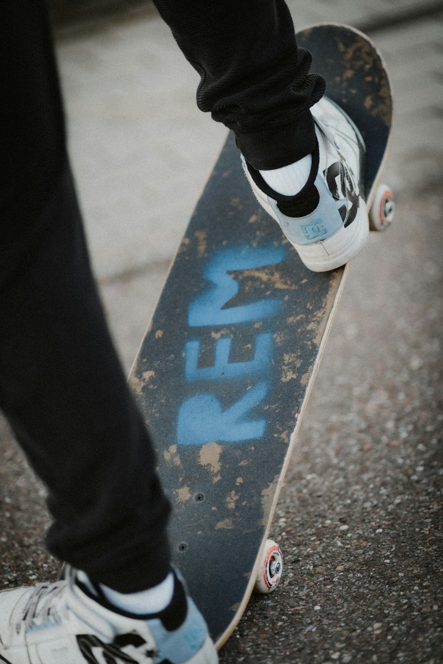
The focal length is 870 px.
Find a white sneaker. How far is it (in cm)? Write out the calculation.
Location: (324, 195)
Opposite edges: (315, 271), (335, 103)
Apparent size = sqrt((335 - 315)^2 + (271 - 103)^2) = 169 px
Physical size: about 18.7 cm
Distance from the camera = focal length * physical size / apparent size = 870 * 18.7 / 169 = 96.3 cm
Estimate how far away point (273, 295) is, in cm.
106.0
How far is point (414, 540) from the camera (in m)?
0.961
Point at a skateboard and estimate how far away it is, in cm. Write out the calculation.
Location: (246, 350)
Opposite edges: (213, 638), (329, 25)
Apparent size = sqrt((329 - 213)^2 + (638 - 25)^2) = 624 px
Physical size: about 73.7 cm
Distance from the camera = focal length * physical size / apparent size = 870 * 73.7 / 624 = 102.8 cm
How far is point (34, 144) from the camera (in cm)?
68.1
